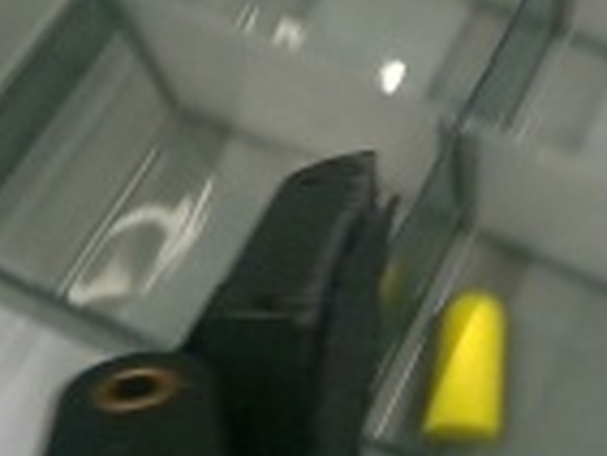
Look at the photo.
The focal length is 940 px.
What's the camera depth reading for point (182, 298)?
181 millimeters
Give me the depth of point (514, 75).
165 millimeters
How much distance separates the camera from the yellow earplug @ (467, 367)?
155 millimeters
